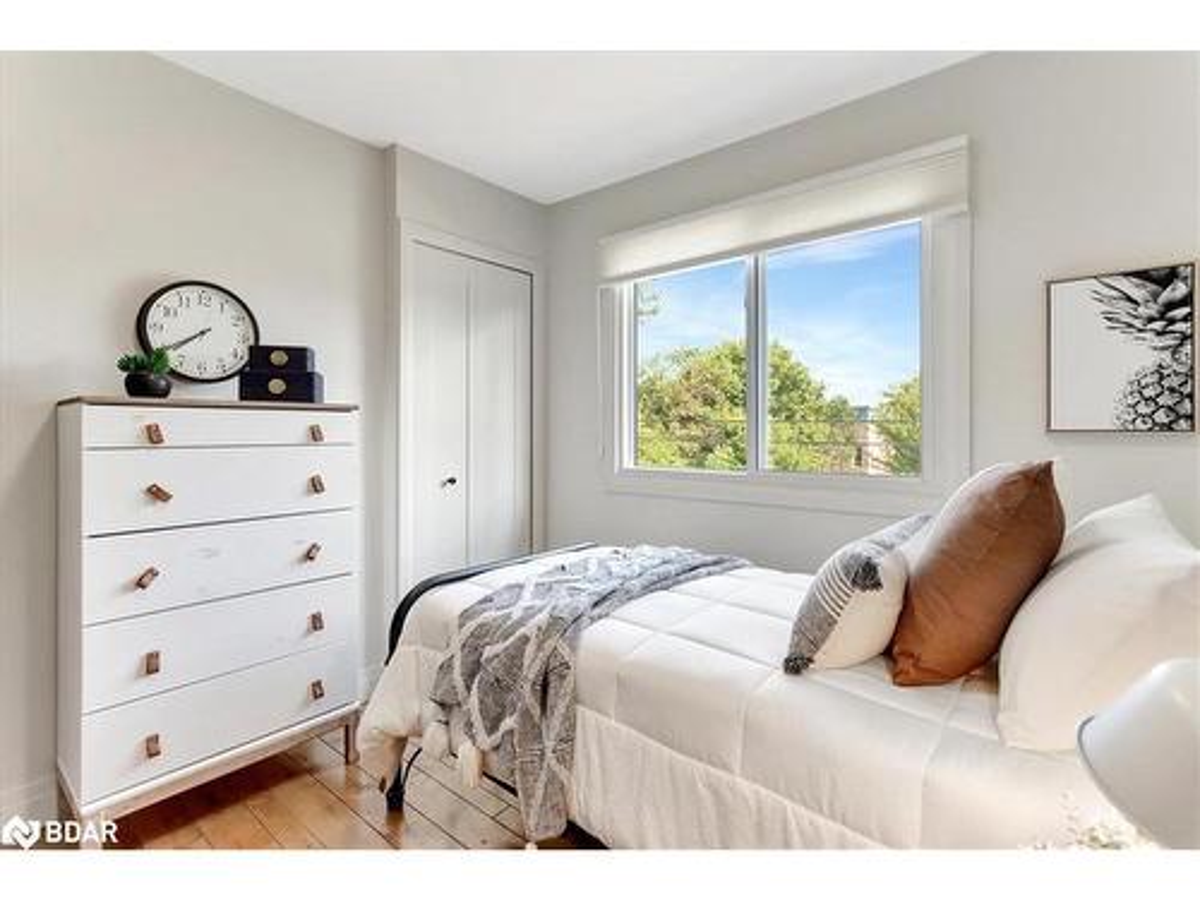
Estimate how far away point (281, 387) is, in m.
2.15
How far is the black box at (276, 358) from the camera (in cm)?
216.8
